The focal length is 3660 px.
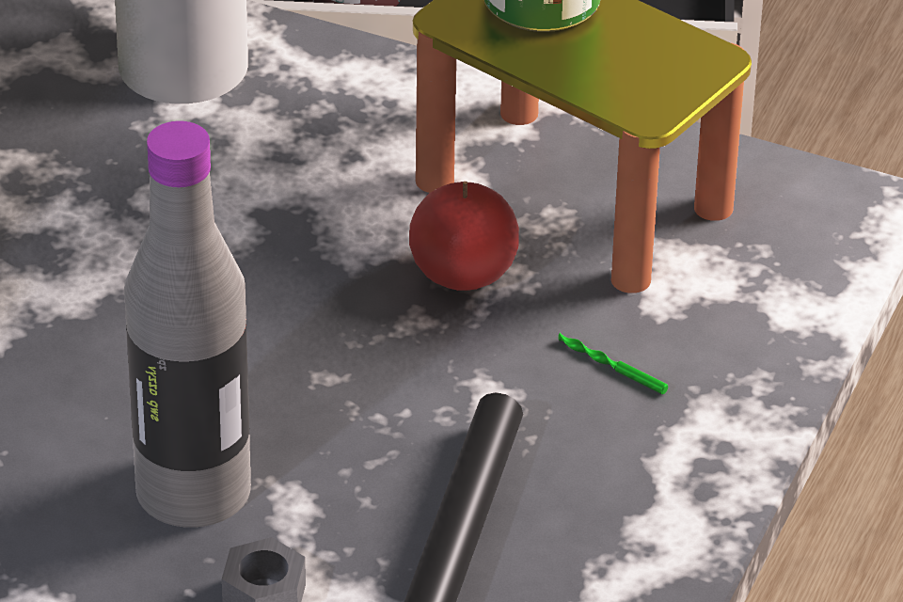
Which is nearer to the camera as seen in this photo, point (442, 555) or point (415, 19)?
point (442, 555)

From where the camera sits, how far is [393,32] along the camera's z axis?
10.353ft

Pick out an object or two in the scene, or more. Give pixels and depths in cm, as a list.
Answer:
- nut (261, 566): 185.2 cm

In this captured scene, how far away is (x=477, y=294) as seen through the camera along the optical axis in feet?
6.647

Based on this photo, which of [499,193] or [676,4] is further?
[676,4]

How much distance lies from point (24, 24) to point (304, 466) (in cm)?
42.2

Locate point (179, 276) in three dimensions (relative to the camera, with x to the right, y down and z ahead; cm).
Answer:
(-13.3, -1.2, 178.5)

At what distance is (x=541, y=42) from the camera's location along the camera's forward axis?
201.7 cm

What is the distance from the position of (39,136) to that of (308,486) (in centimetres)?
33.3

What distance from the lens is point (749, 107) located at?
3332 mm

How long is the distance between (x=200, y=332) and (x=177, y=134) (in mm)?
104

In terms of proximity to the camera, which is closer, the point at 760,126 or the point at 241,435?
the point at 241,435

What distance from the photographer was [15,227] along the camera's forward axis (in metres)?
2.064

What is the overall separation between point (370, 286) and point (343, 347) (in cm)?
5.3

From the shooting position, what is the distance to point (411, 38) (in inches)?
124.34

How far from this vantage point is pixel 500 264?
200.4cm

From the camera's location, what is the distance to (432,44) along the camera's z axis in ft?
6.637

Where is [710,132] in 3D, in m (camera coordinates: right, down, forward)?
(0.144, -0.094, 2.038)
